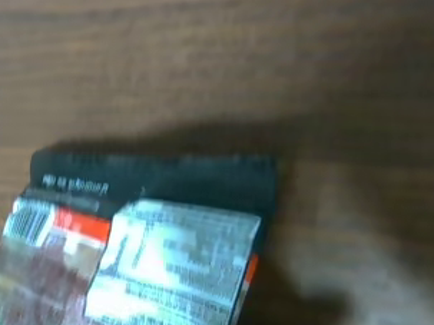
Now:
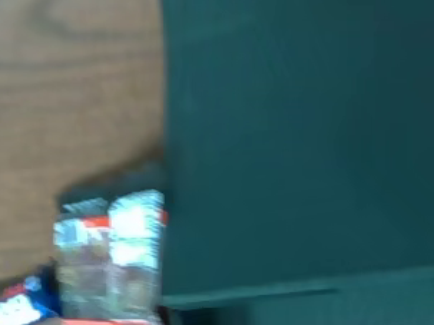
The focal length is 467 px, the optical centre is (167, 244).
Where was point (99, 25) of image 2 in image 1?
out of view
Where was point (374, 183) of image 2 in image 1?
out of view
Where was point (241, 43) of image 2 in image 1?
out of view
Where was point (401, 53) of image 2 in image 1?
out of view
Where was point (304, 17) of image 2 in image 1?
out of view
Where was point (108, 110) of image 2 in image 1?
out of view
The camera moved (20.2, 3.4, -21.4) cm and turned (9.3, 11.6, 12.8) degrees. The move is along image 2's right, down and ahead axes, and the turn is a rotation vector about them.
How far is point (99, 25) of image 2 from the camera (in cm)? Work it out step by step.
Match in image 1: out of view, so can't triangulate
Depth ≈ 32.2 cm
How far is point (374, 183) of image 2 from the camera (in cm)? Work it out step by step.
Match in image 1: out of view, so can't triangulate
Depth ≈ 21.7 cm
